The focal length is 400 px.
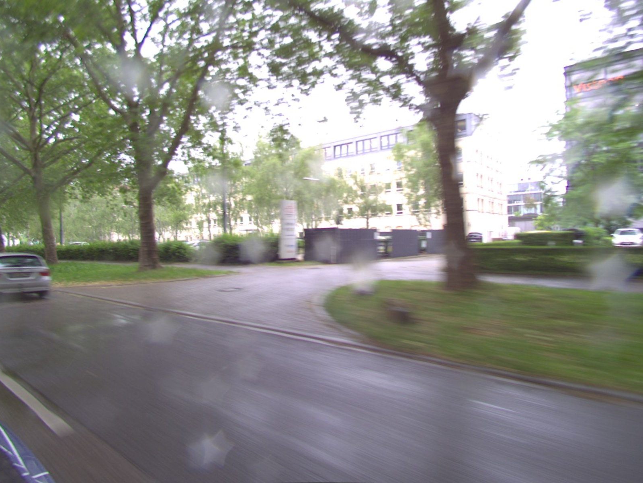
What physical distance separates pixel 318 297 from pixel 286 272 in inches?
256

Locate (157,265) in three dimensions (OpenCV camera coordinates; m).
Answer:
(-7.78, 1.09, 19.10)

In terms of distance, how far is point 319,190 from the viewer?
4048cm

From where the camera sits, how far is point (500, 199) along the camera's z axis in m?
70.5

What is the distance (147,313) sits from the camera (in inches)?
734

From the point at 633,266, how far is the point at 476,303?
6698 millimetres

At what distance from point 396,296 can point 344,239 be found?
44.1ft

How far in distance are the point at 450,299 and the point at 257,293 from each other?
523 cm

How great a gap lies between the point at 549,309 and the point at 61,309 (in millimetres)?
10280

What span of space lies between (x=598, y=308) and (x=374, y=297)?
397 cm

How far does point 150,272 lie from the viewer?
17.5 meters

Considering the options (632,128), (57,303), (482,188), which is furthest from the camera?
(482,188)

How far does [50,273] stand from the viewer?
37.5 ft

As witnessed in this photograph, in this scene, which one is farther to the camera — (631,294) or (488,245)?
(488,245)

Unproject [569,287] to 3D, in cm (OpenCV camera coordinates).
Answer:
(520, 95, 837)

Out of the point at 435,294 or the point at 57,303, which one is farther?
the point at 57,303

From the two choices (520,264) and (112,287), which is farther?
(112,287)

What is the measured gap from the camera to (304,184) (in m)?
39.6

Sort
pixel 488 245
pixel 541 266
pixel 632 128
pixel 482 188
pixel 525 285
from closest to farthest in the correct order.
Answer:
pixel 525 285 → pixel 541 266 → pixel 632 128 → pixel 488 245 → pixel 482 188

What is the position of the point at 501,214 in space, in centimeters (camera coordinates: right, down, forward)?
(3190, -469, 7065)

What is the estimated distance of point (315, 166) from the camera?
42.9 meters

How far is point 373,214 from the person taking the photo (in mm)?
57588

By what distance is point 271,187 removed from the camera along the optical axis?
127ft
